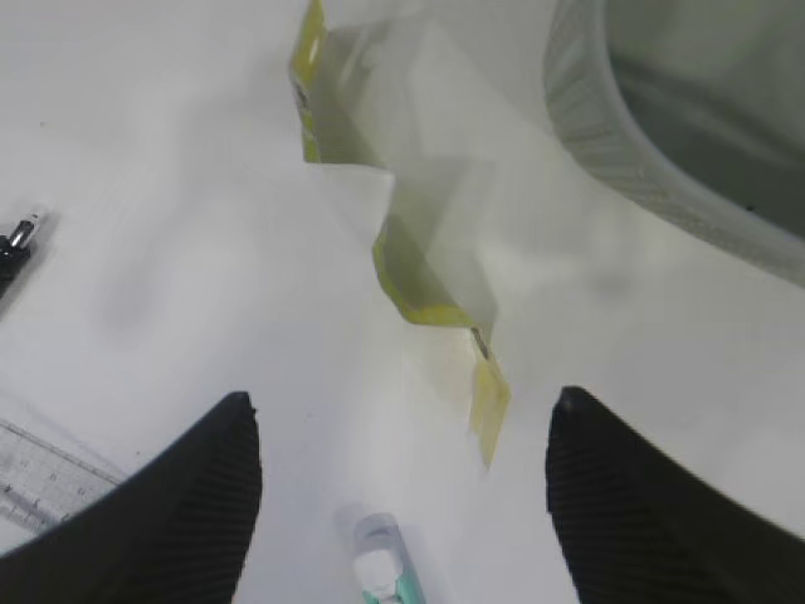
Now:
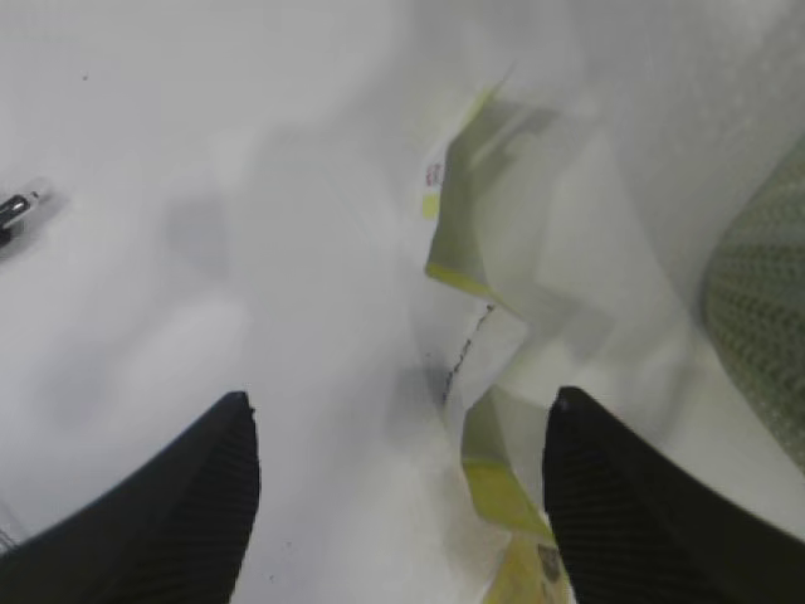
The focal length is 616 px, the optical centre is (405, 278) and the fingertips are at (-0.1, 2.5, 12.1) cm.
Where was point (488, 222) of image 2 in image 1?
[368, 122]
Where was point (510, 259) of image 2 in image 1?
[399, 146]
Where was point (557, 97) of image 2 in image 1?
[386, 10]
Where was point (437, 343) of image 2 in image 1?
[362, 224]
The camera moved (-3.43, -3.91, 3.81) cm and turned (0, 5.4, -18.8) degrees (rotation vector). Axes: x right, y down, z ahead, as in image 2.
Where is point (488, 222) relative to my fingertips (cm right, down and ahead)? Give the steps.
In image 1: (368, 122)
Lens distortion: small
Without the rotation = (368, 122) rotated by (0, -5.4, 18.8) degrees = (363, 108)
Disparity in x = 363 - 488 = -125 px
Pixels from centre = 363 - 405 = -42 px
Depth = (focal length · move right - pixels from centre · move ahead) / disparity = (616 · (-3.43) - (-42) · 3.81) / (-125) = (-2112.88 - (-160.02)) / (-125) = -1952.86 / (-125) = 15.6 cm
Right of the camera = (x - centre x) · depth / focal length = (488 - 405) · 15.6 / 616 = 2.1 cm
Down from the camera = (y - centre y) · depth / focal length = (222 - 278) · 15.6 / 616 = -1.4 cm
Offset = (right, down, depth) - fingertips = (2.1, -1.4, 15.6) - (-0.1, 2.5, 12.1) = (2.2, -3.9, 3.5) cm
Between the fingers? no
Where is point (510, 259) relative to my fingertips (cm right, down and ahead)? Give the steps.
In image 1: (399, 146)
Lens distortion: small
Without the rotation = (399, 146) rotated by (0, -5.4, 18.8) degrees = (385, 141)
Disparity in x = 385 - 510 = -125 px
Pixels from centre = 385 - 405 = -20 px
Depth = (focal length · move right - pixels from centre · move ahead) / disparity = (616 · (-3.43) - (-20) · 3.81) / (-125) = (-2112.88 - (-76.2)) / (-125) = -2036.68 / (-125) = 16.3 cm
Right of the camera = (x - centre x) · depth / focal length = (510 - 405) · 16.3 / 616 = 2.8 cm
Down from the camera = (y - centre y) · depth / focal length = (259 - 278) · 16.3 / 616 = -0.5 cm
Offset = (right, down, depth) - fingertips = (2.8, -0.5, 16.3) - (-0.1, 2.5, 12.1) = (2.9, -3.0, 4.2) cm
Between the fingers? no
